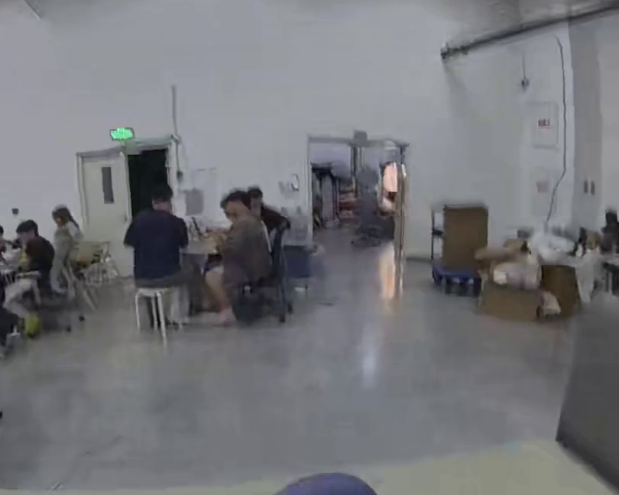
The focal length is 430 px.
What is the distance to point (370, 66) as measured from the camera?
6.896 meters

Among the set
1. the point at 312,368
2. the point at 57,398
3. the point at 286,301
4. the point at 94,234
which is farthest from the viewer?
the point at 94,234

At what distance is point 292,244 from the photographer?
5.851m

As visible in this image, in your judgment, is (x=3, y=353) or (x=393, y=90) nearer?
(x=3, y=353)

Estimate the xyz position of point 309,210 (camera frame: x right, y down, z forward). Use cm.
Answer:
(-0.1, -59.0, 693.3)

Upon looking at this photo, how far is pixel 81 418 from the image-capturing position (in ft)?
7.231

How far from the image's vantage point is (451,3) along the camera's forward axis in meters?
7.035

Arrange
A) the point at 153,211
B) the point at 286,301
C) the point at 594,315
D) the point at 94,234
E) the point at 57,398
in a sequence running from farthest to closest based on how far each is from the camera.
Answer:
the point at 94,234 → the point at 286,301 → the point at 153,211 → the point at 57,398 → the point at 594,315

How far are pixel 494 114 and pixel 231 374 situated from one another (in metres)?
6.939

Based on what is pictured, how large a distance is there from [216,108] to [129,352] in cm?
431.5

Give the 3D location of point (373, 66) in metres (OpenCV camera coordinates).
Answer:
(1.069, -3.010, 6.909)

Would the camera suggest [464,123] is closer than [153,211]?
No

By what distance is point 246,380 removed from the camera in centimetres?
282.8

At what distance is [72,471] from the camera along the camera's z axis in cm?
167.6

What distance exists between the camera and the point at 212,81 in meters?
6.352

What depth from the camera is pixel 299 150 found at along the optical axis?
268.45 inches

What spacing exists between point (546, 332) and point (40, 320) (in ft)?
16.987

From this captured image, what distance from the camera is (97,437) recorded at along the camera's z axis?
6.620ft

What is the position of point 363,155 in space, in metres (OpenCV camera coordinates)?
(0.914, -1.582, 7.384)

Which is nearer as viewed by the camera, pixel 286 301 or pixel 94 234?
pixel 286 301

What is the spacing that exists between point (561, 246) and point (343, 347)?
2.878m

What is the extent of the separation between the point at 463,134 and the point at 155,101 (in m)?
5.066

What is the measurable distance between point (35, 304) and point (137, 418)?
2371 millimetres
